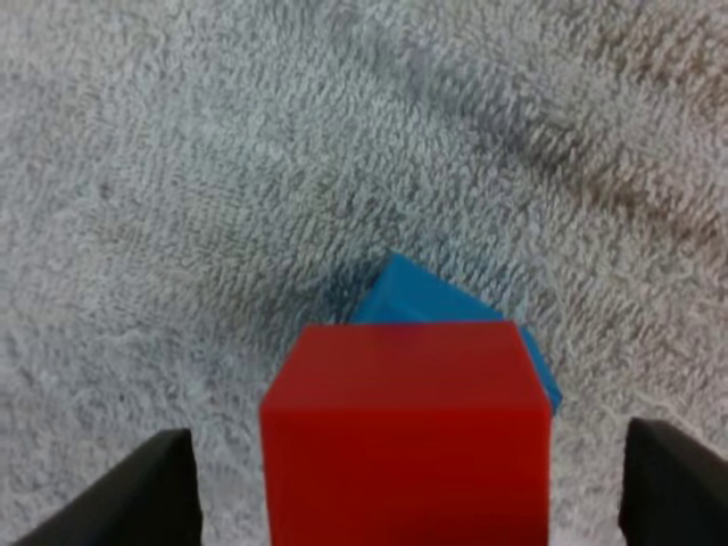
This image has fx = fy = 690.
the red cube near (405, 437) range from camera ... 9 centimeters.
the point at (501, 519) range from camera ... 9 centimeters.
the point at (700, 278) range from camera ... 16 centimeters.
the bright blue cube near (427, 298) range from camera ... 14 centimeters.
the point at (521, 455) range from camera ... 9 centimeters.
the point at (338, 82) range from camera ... 15 centimeters.
